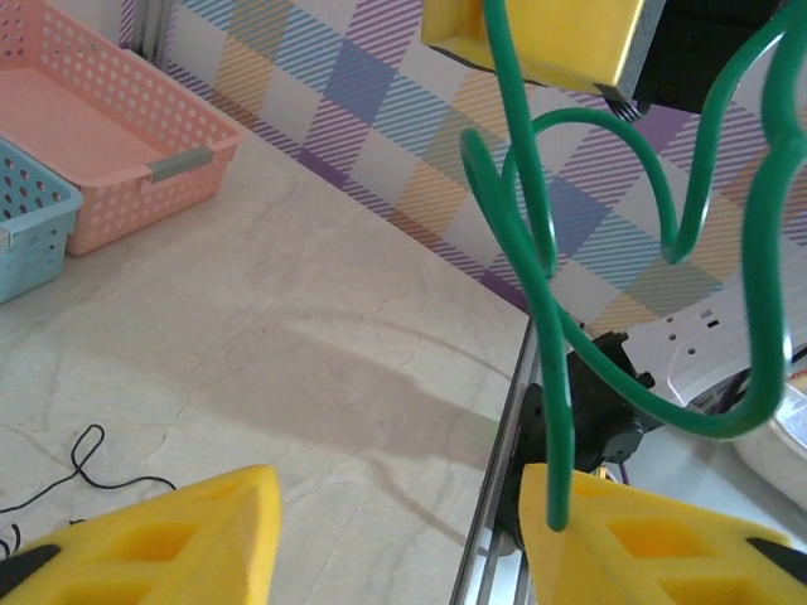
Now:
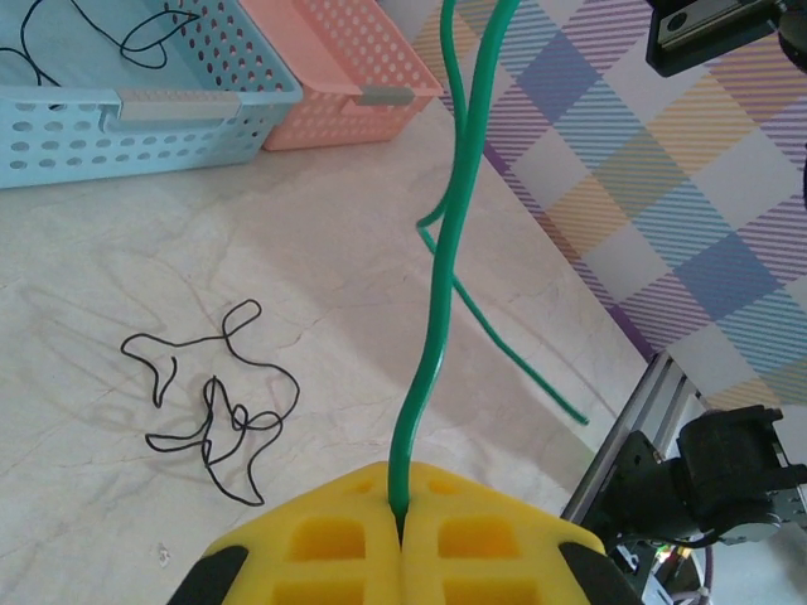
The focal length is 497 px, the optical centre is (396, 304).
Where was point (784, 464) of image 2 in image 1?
[636, 375]
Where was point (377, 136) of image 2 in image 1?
[196, 198]
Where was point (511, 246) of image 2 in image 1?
[367, 255]
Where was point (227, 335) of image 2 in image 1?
[80, 469]
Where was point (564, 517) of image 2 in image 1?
[484, 495]
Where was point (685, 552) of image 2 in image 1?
[602, 476]
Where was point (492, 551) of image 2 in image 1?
on the gripper
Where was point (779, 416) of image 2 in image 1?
[626, 337]
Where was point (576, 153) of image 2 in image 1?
[402, 145]
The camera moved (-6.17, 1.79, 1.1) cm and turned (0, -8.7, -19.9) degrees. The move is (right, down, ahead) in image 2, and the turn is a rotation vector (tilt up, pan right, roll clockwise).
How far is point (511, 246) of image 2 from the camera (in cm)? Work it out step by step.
In image 1: (367, 255)
Lens distortion: small
Corrected for the turn = (367, 255) rotated by (0, 8.7, 19.9) degrees = (460, 261)
Disparity in x = 460 - 511 = -51 px
Pixels from centre = 460 - 396 = 64 px
Depth = (focal length * move right - pixels from centre * move ahead) / disparity = (497 * (-6.17) - 64 * 1.1) / (-51) = (-3066.49 - 70.4) / (-51) = -3136.89 / (-51) = 61.5 cm
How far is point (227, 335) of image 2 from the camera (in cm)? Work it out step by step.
In image 1: (80, 469)
Lens distortion: small
Corrected for the turn = (80, 469) rotated by (0, 8.7, 19.9) degrees = (143, 360)
Disparity in x = 143 - 227 = -84 px
Pixels from centre = 143 - 396 = -253 px
Depth = (focal length * move right - pixels from centre * move ahead) / disparity = (497 * (-6.17) - (-253) * 1.1) / (-84) = (-3066.49 - (-278.3)) / (-84) = -2788.19 / (-84) = 33.2 cm
